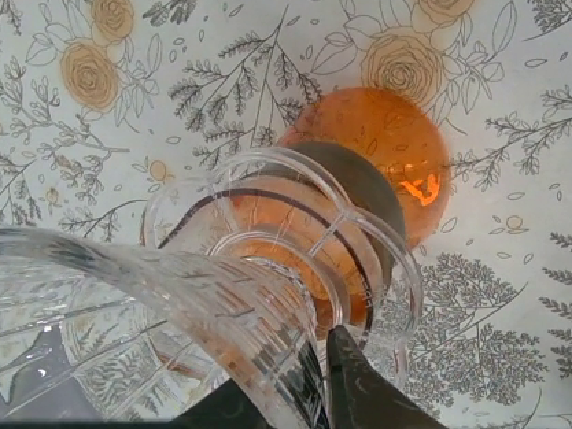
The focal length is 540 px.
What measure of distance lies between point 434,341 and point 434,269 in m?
0.049

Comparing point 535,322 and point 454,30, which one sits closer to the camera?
point 454,30

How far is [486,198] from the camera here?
265 millimetres

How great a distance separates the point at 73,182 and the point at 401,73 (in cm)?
22.7

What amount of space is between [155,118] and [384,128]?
14.0 centimetres

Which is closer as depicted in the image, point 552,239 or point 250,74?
point 552,239

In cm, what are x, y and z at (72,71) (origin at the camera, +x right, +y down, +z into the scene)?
(-12.5, -8.3, 32.9)

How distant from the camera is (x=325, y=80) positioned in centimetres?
27.3

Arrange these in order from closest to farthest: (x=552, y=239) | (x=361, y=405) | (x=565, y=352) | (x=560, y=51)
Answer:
(x=361, y=405) < (x=560, y=51) < (x=552, y=239) < (x=565, y=352)

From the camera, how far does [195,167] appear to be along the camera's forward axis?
32.4cm

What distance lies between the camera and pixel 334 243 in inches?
6.42

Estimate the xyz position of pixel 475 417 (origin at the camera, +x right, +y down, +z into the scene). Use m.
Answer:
(0.119, 0.127, 0.319)

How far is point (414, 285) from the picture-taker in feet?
0.937

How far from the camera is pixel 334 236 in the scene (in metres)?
0.163

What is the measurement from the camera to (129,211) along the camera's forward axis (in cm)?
35.6

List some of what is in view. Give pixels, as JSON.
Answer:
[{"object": "glass wall", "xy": [324, 387]}, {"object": "clear glass flask", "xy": [137, 324]}]

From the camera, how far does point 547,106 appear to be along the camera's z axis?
9.39 inches

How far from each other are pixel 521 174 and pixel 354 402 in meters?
0.204
